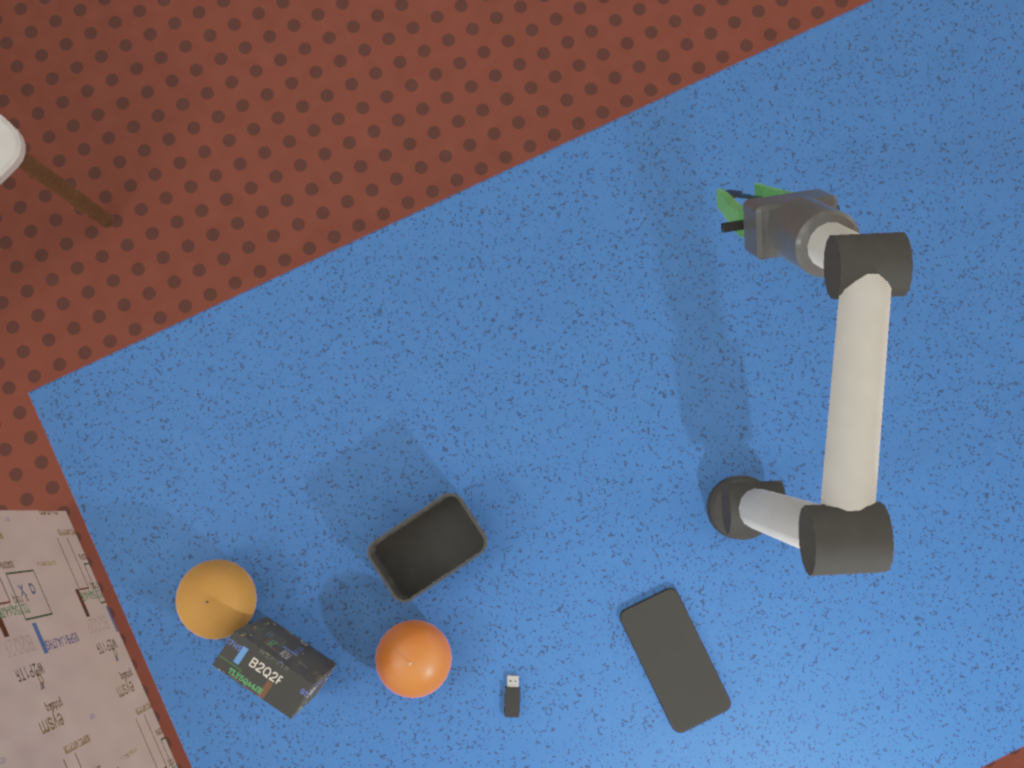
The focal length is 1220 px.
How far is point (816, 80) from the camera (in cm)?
137.6
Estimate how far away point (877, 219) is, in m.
1.359
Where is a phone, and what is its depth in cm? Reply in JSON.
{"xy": [675, 660], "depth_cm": 130.1}
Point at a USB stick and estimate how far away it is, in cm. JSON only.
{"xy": [512, 697], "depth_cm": 129.7}
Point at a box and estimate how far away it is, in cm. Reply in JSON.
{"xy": [274, 665], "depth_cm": 115.5}
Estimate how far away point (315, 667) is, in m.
1.224
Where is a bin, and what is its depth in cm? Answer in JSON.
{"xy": [427, 547], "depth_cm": 131.8}
